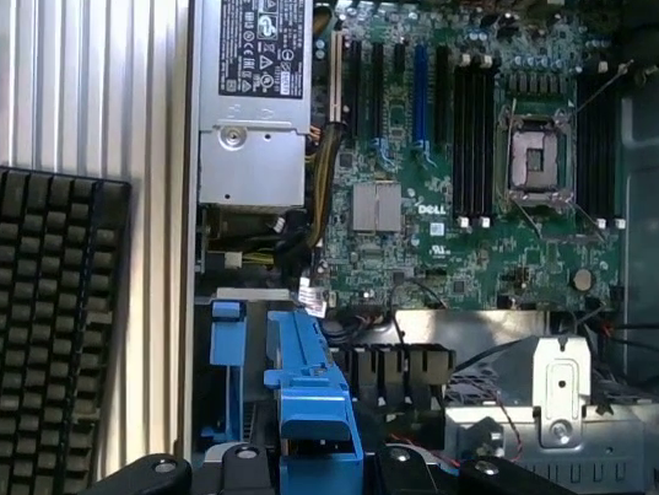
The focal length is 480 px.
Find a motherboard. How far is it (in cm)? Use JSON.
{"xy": [470, 162], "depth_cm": 45.1}
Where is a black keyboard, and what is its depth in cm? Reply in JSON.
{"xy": [33, 334], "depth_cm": 40.6}
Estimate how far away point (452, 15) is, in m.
0.454
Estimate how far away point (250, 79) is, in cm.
28.7
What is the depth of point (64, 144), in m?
0.443
